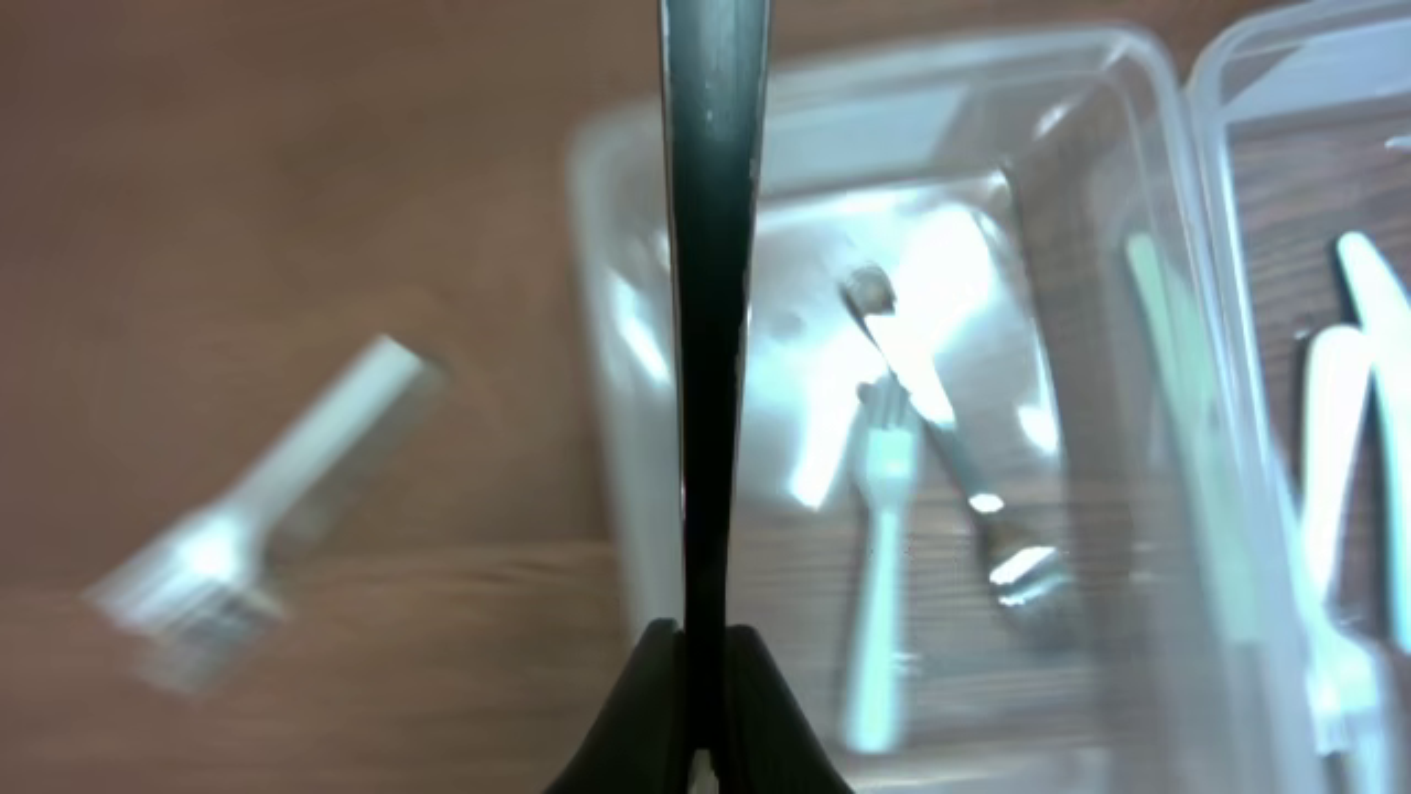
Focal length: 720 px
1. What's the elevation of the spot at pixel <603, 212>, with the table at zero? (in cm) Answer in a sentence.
Measured up from the table, the spot at pixel <603, 212> is at 8.8 centimeters.
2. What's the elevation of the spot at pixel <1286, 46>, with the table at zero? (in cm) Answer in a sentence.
Measured up from the table, the spot at pixel <1286, 46> is at 9.5 centimeters.
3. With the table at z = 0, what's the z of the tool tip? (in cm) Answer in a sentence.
The fingertips are 22.3 centimeters off the table.
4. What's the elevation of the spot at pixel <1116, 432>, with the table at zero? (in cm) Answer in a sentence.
Relative to the table, the height of the spot at pixel <1116, 432> is 0.0 centimeters.
